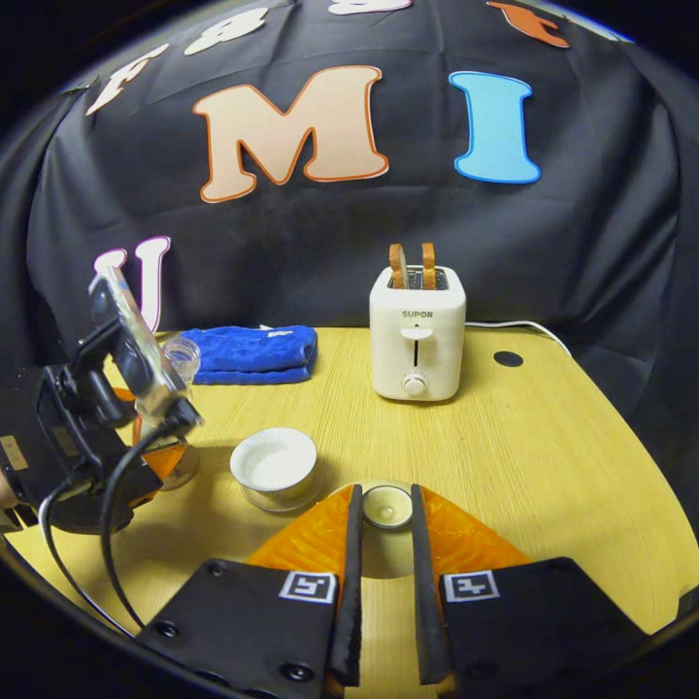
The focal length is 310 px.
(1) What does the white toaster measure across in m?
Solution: My estimate is 0.122 meters.
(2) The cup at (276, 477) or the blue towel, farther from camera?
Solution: The blue towel is deeper.
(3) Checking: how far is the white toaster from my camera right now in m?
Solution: The camera is 0.379 meters from the white toaster.
